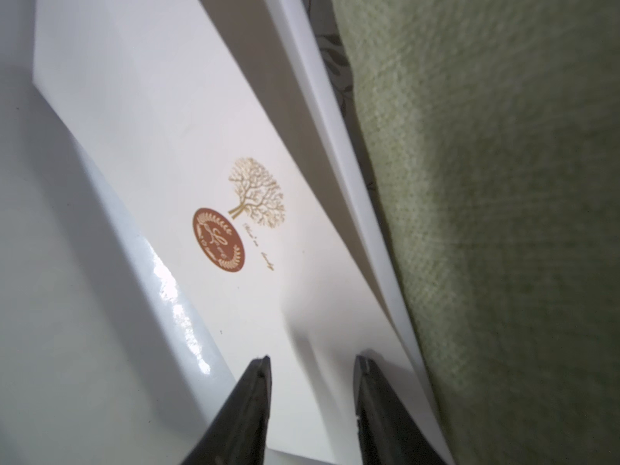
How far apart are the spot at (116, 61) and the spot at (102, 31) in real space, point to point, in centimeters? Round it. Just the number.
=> 1
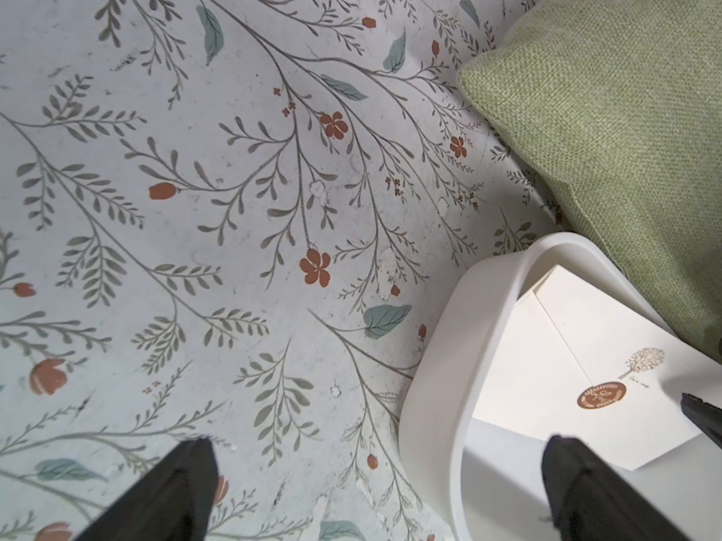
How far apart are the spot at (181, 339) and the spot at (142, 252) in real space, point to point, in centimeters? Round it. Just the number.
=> 4
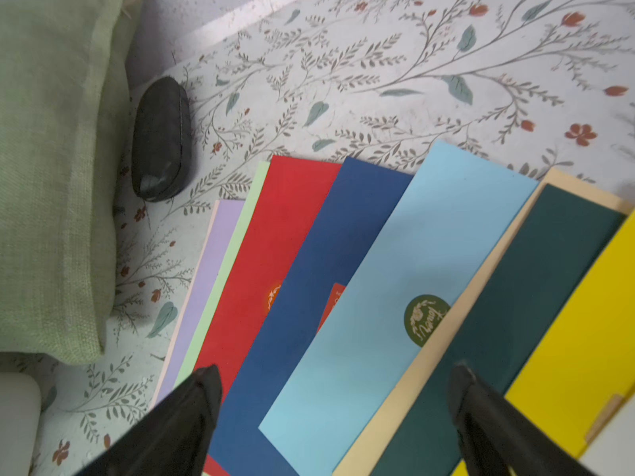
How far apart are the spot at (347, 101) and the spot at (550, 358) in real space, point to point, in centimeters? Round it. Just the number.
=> 24
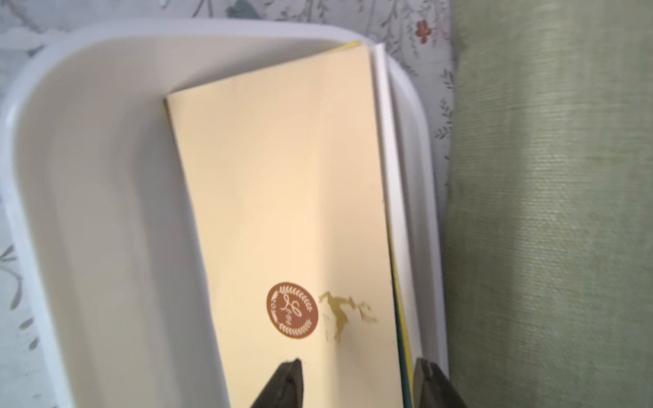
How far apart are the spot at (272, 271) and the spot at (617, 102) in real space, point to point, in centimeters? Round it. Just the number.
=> 17
